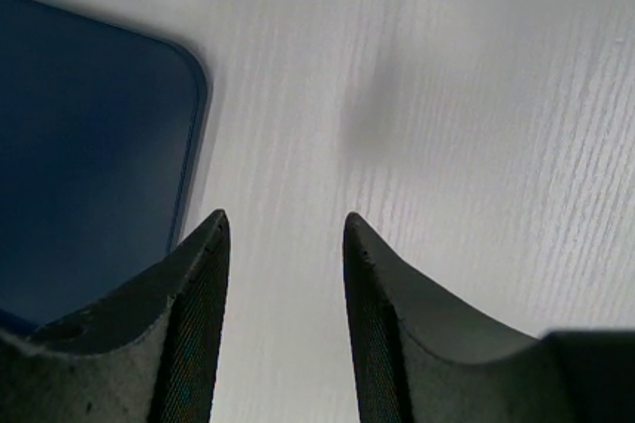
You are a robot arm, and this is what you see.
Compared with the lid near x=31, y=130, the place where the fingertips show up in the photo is lower.
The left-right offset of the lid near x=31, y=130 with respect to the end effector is 13 cm left.
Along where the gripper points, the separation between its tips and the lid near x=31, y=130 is 11 cm.
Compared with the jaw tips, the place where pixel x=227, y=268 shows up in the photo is lower.
